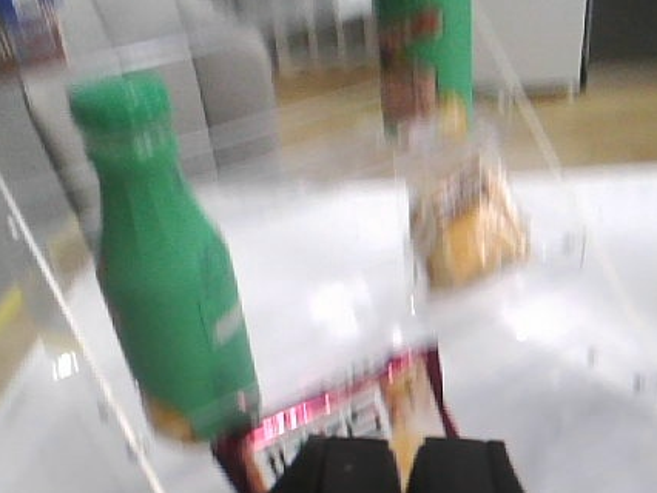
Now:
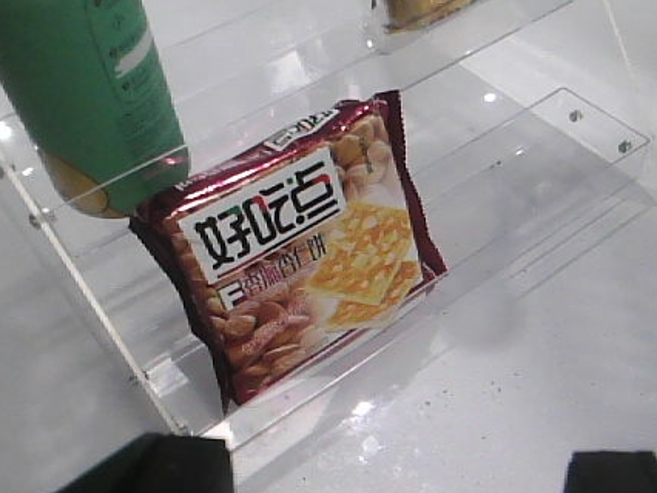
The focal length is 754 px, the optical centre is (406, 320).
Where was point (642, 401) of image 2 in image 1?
out of view
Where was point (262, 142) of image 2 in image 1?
[323, 384]
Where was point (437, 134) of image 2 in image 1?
[470, 371]
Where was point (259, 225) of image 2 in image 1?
hidden
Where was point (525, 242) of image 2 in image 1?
[553, 467]
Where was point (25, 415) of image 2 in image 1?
out of view
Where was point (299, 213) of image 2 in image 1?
hidden
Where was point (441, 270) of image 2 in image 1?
out of view
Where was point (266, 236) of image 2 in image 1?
hidden
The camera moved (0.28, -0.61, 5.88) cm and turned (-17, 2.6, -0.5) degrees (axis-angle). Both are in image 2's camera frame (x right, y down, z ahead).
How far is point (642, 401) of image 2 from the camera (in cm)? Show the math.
Match in image 1: out of view, so can't triangulate
Depth ≈ 41.4 cm
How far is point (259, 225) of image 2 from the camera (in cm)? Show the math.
Match in image 1: hidden, so can't triangulate
Depth ≈ 35.3 cm
